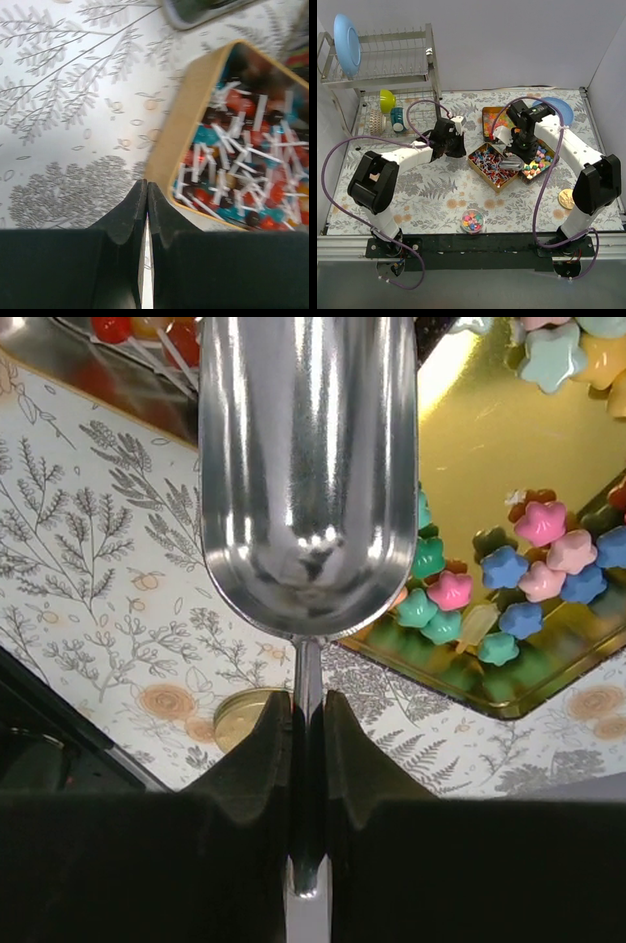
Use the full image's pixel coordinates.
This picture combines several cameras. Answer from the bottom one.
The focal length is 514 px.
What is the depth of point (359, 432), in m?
0.119
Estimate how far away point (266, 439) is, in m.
0.118
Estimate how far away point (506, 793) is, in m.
0.454
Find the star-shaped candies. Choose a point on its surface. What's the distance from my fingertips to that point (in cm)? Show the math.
Where the fingertips would meet: at (312, 701), depth ≈ 14.9 cm
Star-shaped candies: at (552, 552), depth ≈ 25.3 cm
Ahead = object depth - fingertip depth = 25.3 - 14.9 = 10.4 cm
Right of the fingertips ≈ 11.8 cm
Down from the fingertips ≈ -6.1 cm
Straight-line distance = √(ahead² + right² + down²) = √(10.4² + 11.8² + (-6.1)²) = 16.9 cm
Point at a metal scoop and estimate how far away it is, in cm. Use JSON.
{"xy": [305, 474], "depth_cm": 12.0}
